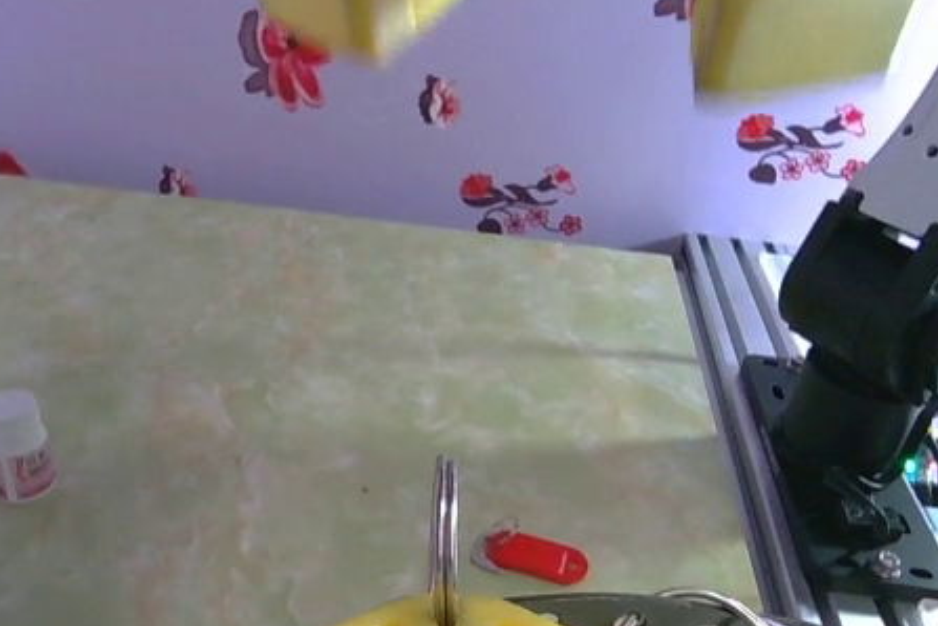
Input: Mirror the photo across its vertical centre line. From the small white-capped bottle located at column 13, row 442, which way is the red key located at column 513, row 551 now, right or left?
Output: Left
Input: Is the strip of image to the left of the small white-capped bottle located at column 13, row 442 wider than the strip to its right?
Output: No
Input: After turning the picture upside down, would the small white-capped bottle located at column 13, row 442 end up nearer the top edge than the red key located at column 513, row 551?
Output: No
